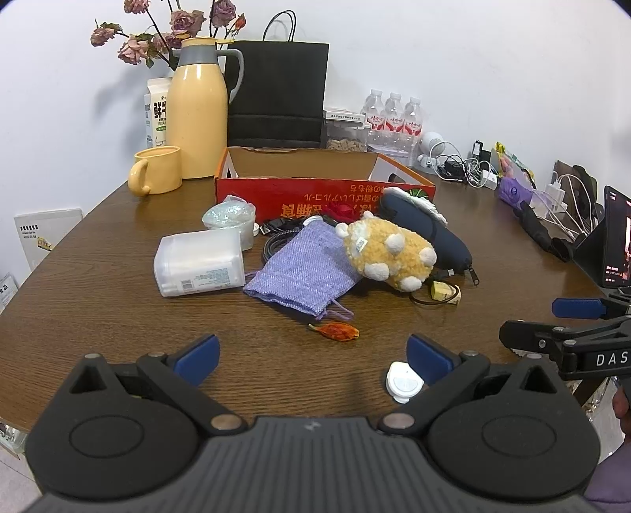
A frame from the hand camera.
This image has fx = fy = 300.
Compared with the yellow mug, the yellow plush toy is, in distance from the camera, closer.
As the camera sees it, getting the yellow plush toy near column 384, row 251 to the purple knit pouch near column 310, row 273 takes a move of 6.5 cm to the left, 1.9 cm down and 2.4 cm forward.
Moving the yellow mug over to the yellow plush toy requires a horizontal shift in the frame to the right.
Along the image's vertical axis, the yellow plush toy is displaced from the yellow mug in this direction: down.
